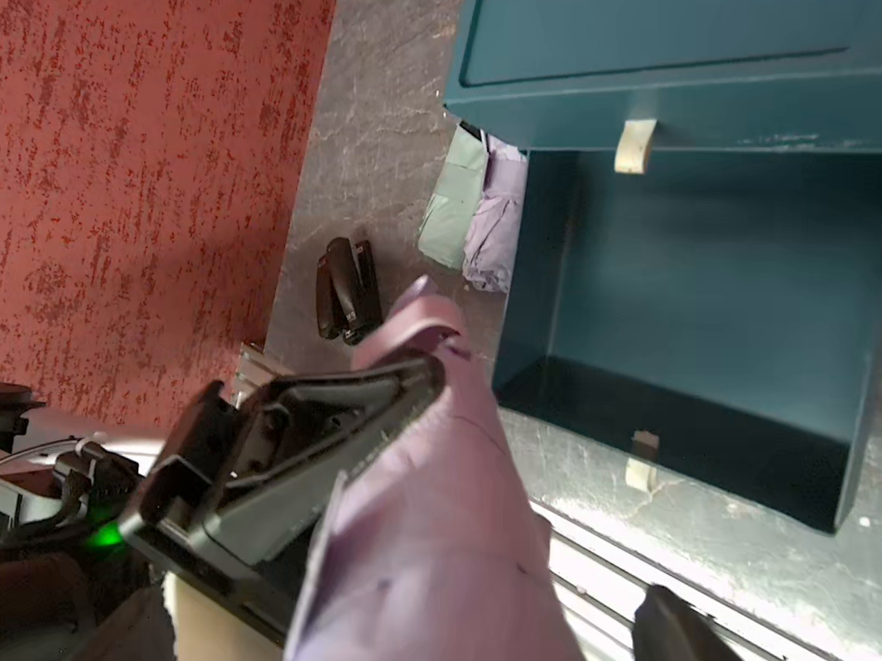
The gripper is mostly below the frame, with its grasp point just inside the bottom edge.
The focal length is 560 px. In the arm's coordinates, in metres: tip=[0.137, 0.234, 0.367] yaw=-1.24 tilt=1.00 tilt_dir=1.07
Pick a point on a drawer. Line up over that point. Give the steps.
Drawer: pixel (537, 265)
Where the gripper would land: (758, 510)
Error right in the picture ≈ -0.121 m
Error up in the picture ≈ 0.134 m
Picture right, in the arm's axes = (cos(yaw), sin(yaw)) = (cos(-1.24), sin(-1.24)) = (0.325, -0.946)
Picture up, in the arm's axes = (-sin(yaw), cos(yaw)) = (0.946, 0.325)
Move = error right * picture right + error up * picture up = -0.121 * (0.325, -0.946) + 0.134 * (0.946, 0.325) = (0.087, 0.158) m
Target = tip + move = (0.137, 0.234) + (0.087, 0.158) = (0.224, 0.392) m
Length of the move = sqrt(0.087^2 + 0.158^2) = 0.180 m
Lined up already (within 0.02 m)? 0.180 >= 0.02, so no
